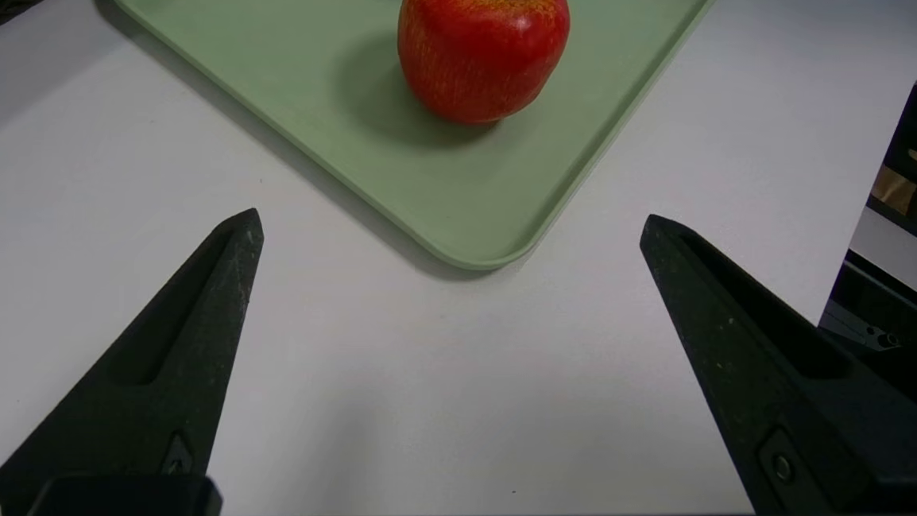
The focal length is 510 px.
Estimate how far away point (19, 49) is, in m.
0.249
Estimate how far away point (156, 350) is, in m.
0.079
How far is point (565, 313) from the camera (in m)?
0.240
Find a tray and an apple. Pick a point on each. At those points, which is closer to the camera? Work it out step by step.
Tray: at (278, 21), depth ≈ 27.7 cm
Apple: at (483, 27), depth ≈ 20.9 cm
Compare the depths: 20.9 < 27.7
Closer: apple
